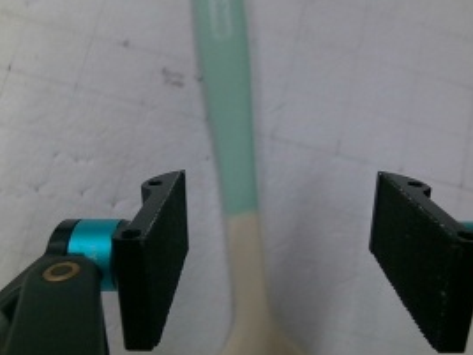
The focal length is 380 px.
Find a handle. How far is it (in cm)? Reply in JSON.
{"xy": [226, 122], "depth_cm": 13.3}
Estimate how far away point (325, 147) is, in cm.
13.5
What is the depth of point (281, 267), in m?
0.13
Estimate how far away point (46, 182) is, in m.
0.12
